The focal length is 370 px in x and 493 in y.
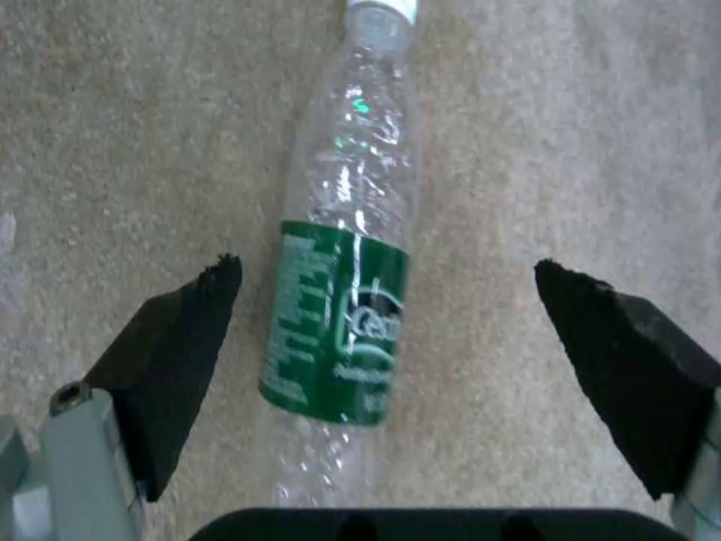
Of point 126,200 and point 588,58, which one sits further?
point 588,58

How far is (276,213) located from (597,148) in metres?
0.23

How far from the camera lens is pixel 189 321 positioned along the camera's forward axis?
0.09 metres

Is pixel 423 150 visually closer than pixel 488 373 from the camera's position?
Yes

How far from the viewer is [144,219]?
0.523ft

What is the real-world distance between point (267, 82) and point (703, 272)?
1.312ft

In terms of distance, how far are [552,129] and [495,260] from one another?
0.256ft

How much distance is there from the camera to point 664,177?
0.30 m

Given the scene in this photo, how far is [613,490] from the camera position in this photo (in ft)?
1.07

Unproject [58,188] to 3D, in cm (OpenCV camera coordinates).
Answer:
(-12.2, -2.6, 14.6)

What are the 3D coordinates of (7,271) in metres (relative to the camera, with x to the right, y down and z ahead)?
(-0.139, -0.001, 0.143)

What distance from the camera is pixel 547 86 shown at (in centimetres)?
23.9

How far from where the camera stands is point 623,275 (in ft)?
0.96

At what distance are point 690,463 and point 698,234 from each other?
34.4 centimetres

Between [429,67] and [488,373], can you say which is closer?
[429,67]

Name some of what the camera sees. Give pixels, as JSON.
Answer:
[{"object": "bottle", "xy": [345, 262]}]

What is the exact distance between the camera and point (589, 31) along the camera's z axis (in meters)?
0.25

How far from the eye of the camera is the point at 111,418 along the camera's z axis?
66 mm
